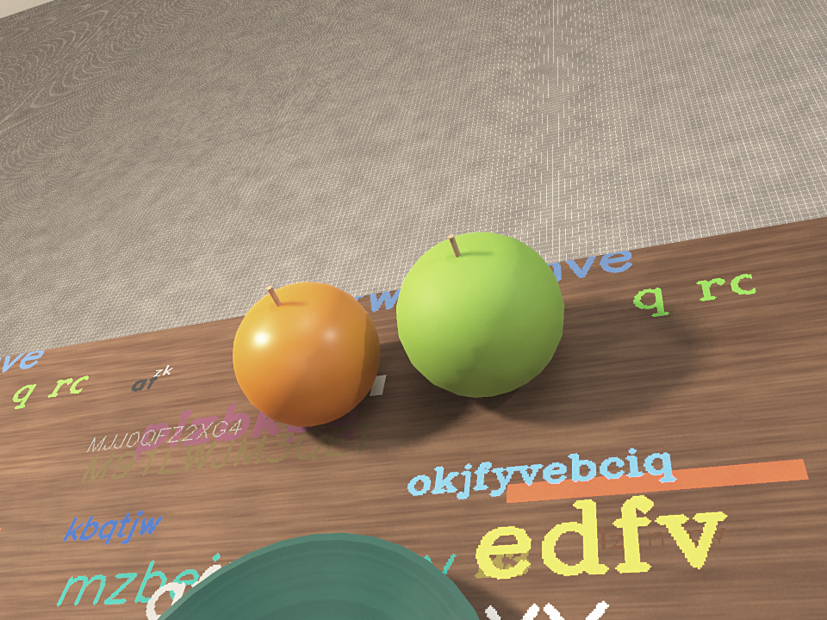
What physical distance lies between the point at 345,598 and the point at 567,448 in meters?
0.104

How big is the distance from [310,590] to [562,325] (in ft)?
0.475

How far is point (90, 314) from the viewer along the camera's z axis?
1.897 meters

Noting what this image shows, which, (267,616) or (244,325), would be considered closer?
(267,616)

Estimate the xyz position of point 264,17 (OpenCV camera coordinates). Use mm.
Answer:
(-599, -1179, 3212)

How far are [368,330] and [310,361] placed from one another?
3.3cm

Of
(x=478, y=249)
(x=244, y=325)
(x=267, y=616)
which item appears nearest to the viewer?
(x=267, y=616)

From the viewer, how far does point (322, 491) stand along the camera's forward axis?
346mm

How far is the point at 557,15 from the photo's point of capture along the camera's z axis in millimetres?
2303

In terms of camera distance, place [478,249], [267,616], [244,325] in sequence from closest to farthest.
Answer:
[267,616]
[478,249]
[244,325]

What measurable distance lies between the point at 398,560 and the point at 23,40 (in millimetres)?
4845

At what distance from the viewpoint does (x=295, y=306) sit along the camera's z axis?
34.6 cm

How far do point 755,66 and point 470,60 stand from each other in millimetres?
797

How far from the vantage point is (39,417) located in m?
0.456

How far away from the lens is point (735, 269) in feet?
1.195

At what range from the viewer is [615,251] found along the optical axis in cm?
145.0

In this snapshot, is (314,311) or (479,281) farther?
(314,311)

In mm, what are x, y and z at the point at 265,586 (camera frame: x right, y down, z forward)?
(-55, 104, 299)

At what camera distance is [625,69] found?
1.936 meters

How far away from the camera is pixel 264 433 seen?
0.385m

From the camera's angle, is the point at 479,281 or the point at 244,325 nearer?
the point at 479,281

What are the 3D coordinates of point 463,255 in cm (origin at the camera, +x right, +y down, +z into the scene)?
(2.0, -2.2, 32.5)

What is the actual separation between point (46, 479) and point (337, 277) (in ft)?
4.175
